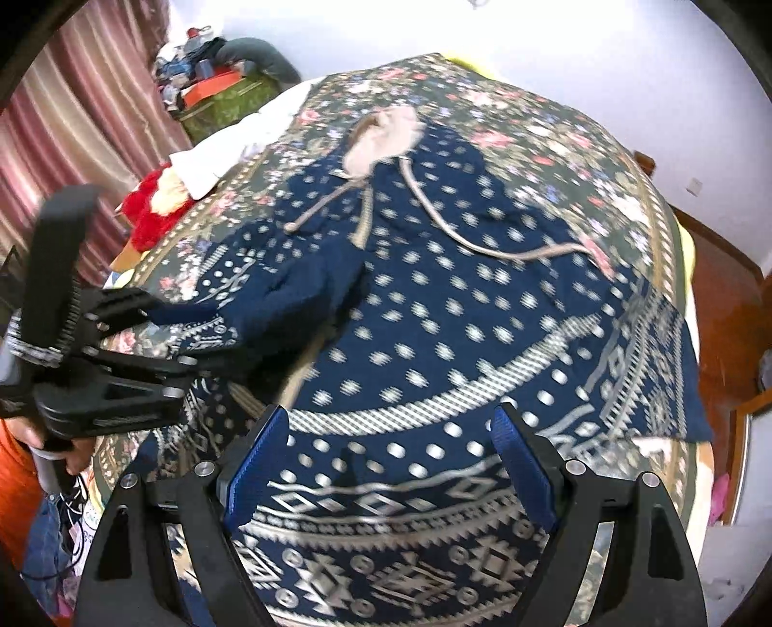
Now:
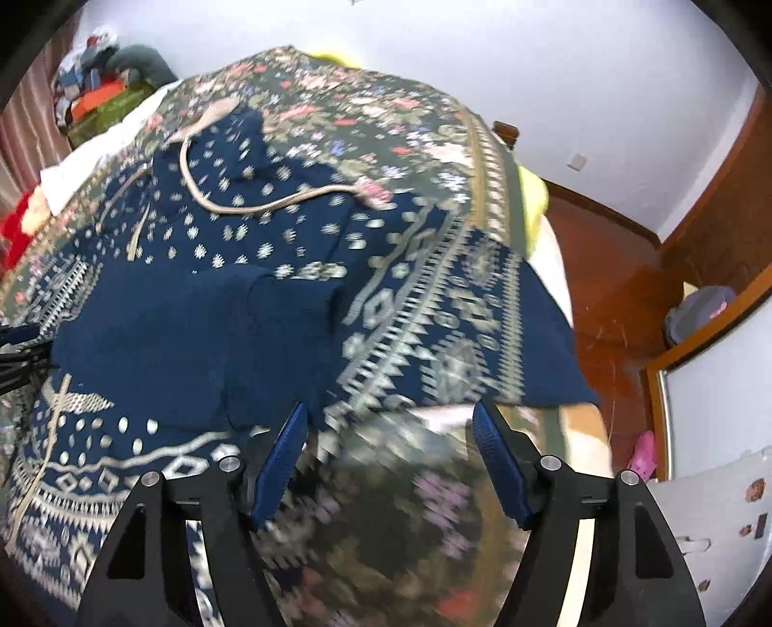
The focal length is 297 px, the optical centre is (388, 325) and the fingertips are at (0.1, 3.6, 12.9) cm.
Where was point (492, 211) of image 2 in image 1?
[665, 273]
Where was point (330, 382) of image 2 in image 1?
[596, 417]
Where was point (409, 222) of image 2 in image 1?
[632, 291]
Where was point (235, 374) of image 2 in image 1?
[521, 401]
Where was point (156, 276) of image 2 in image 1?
[402, 297]
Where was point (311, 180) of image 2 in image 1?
[553, 234]
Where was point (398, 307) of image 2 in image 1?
[628, 363]
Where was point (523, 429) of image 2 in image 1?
[681, 457]
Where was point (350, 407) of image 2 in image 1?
[607, 437]
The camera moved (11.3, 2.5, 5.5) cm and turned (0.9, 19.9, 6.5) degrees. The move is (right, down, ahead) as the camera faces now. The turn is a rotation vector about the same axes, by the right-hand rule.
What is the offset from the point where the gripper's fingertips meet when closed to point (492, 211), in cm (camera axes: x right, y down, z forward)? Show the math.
Same point in image 1: (665, 273)
Lens distortion: too large to triangulate
Depth by eye ≈ 26.5 cm
Right of the camera ≈ 10.2 cm
Down from the camera ≈ -11.3 cm
Offset = (right, down, depth) - fingertips = (10.2, -11.3, 26.5) - (0.1, 3.6, 12.9) = (10.1, -14.9, 13.6) cm
Between the fingers? no
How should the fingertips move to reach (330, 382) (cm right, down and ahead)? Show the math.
Same point in image 1: (596, 417)
Lens distortion: too large to triangulate
Depth by eye ≈ 14.2 cm
Right of the camera = (x - centre x) × depth / focal length = (330 - 388) × 14.2 / 297 = -2.8 cm
Down from the camera = (y - centre y) × depth / focal length = (382 - 325) × 14.2 / 297 = 2.7 cm
Offset = (right, down, depth) - fingertips = (-2.8, 2.7, 14.2) - (0.1, 3.6, 12.9) = (-2.9, -0.9, 1.3) cm
Between the fingers? maybe
